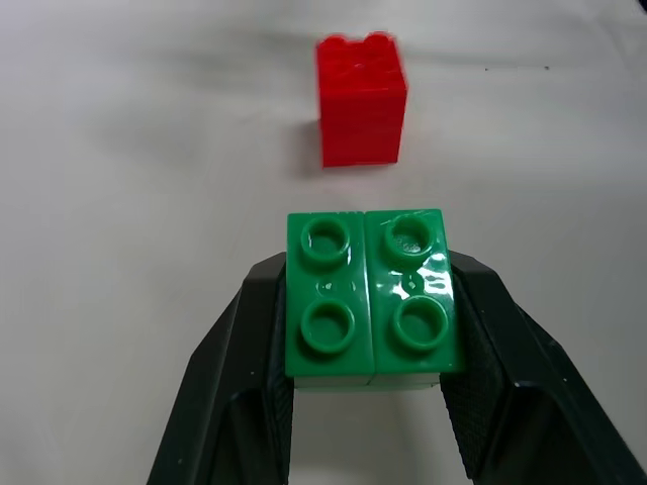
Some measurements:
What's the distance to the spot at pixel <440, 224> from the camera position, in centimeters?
About 8.4 centimeters
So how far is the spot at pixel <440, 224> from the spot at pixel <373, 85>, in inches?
About 2.7 inches
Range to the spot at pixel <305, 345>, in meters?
About 0.072 meters
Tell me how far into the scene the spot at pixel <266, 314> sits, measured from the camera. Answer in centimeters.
About 7.0 centimeters
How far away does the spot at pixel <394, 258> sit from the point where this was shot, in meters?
About 0.078 meters
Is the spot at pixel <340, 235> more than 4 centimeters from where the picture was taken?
Yes
